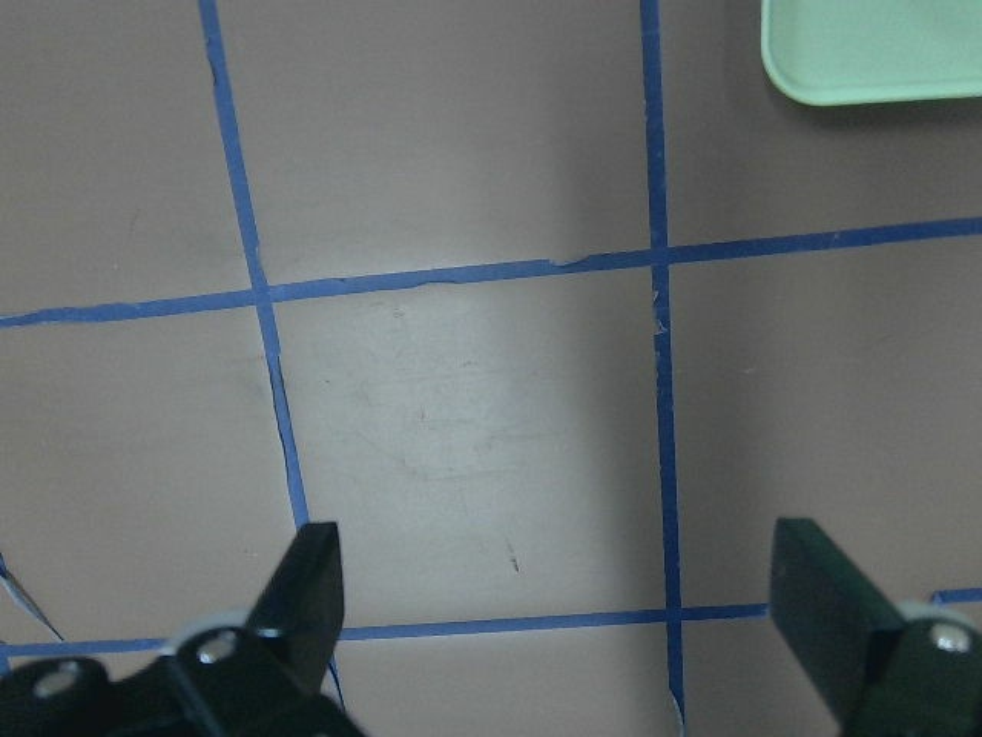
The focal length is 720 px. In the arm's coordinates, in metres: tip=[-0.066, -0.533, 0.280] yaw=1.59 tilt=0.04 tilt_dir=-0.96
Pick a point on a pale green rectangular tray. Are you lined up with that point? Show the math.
Pale green rectangular tray: at (833, 52)
Where the gripper would land: (547, 325)
Offset right in the image: about 0.154 m
Offset up in the image: about 0.149 m
Image right, in the arm's axes = (cos(yaw), sin(yaw)) = (cos(1.59), sin(1.59)) = (-0.019, 1.000)
Image up, in the arm's axes = (-sin(yaw), cos(yaw)) = (-1.000, -0.019)
Move = offset right * image right + offset up * image up = 0.154 * (-0.019, 1.000) + 0.149 * (-1.000, -0.019) = (-0.152, 0.151) m
Goal = tip + move = (-0.066, -0.533) + (-0.152, 0.151) = (-0.218, -0.382) m
Distance to move = sqrt((-0.152)^2 + 0.151^2) = 0.214 m
Lined up (within 0.02 m)? 0.214 >= 0.02, so no
